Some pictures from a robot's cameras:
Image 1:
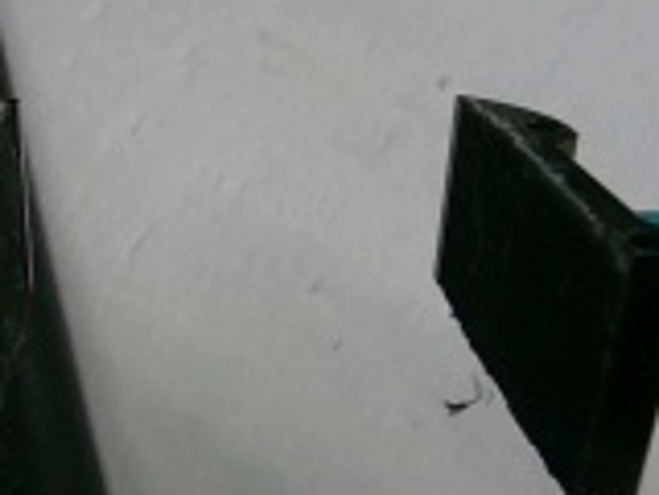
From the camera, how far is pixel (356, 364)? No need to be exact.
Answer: 17 centimeters
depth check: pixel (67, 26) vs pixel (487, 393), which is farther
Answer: Pixel (67, 26)
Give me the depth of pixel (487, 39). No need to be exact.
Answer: 23 centimeters
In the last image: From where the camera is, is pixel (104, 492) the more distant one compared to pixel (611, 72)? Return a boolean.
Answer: False
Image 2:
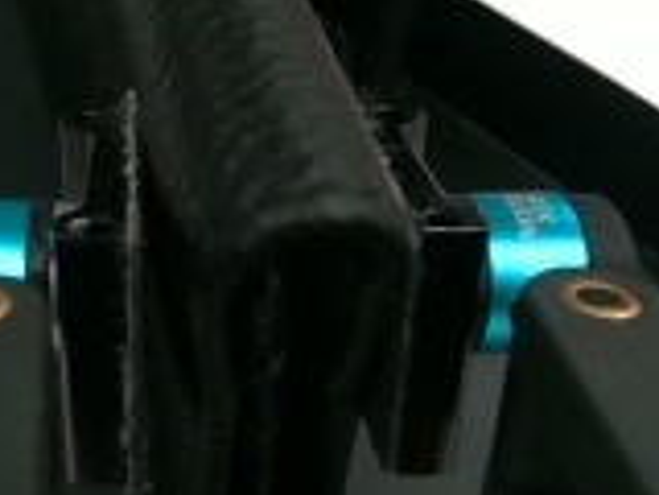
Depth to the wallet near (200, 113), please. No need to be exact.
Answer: 8 centimeters
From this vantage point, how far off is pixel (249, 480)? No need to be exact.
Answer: 9 centimeters
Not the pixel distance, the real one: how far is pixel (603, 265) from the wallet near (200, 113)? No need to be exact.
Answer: 4 centimeters
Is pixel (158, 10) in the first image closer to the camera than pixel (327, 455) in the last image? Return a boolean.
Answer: False
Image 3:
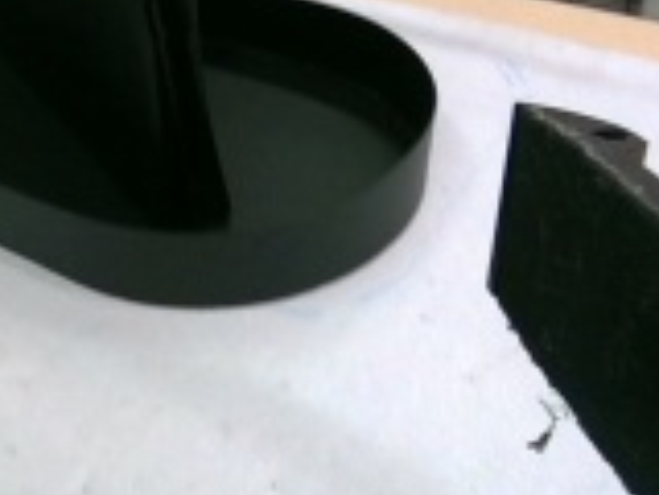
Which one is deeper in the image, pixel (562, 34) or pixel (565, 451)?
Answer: Pixel (562, 34)
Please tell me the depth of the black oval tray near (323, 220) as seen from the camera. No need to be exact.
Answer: 26 centimeters
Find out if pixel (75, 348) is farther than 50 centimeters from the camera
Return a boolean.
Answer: False
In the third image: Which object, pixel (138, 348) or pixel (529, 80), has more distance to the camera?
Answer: Pixel (529, 80)
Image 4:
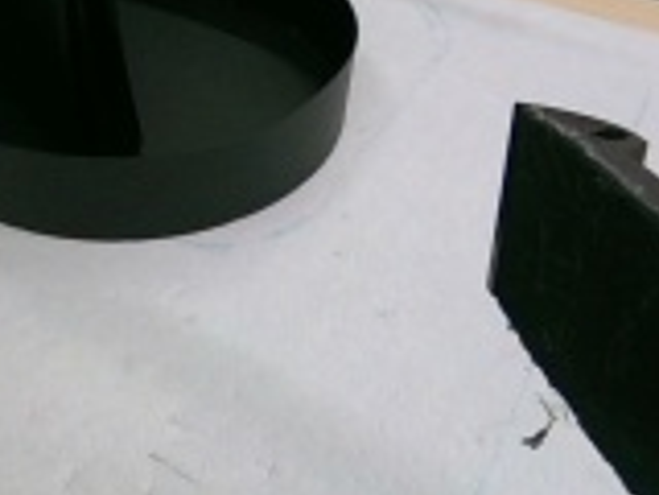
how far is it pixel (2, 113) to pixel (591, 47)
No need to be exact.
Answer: 22 centimeters
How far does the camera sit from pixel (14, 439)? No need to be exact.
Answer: 20 centimeters
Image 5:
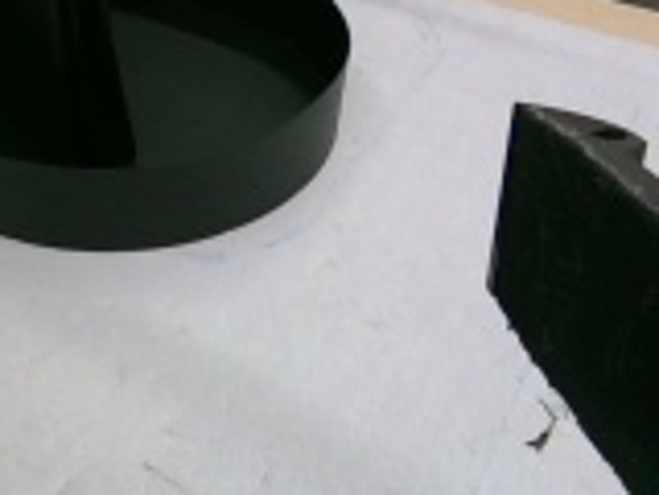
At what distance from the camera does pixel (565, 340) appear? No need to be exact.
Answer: 10 centimeters
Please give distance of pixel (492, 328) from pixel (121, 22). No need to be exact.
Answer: 20 centimeters
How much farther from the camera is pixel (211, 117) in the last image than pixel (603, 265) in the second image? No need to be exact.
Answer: 22 centimeters
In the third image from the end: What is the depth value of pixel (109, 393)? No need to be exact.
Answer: 24 centimeters
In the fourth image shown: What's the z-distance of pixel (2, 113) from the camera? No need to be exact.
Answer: 29 centimeters
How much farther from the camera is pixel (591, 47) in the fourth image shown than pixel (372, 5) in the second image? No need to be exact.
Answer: 15 centimeters
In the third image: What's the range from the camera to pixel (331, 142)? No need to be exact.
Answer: 34 centimeters
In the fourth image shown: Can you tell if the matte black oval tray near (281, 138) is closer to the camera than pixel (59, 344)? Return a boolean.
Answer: False
